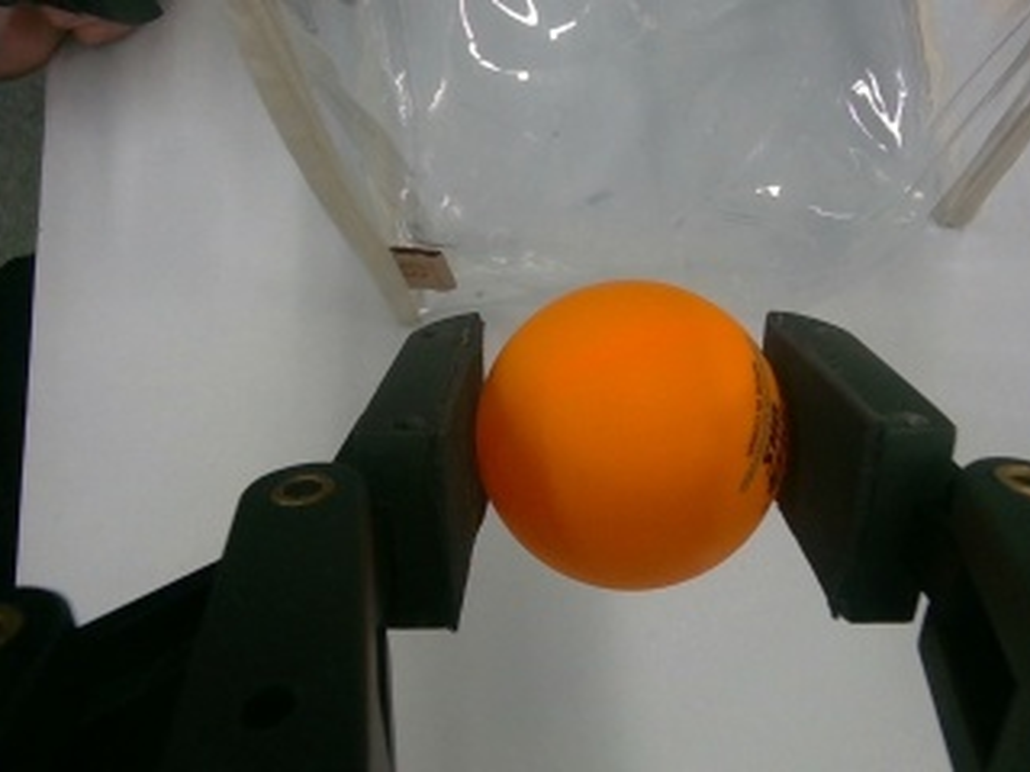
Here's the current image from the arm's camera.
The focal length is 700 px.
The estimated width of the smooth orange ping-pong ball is 4 centimeters.
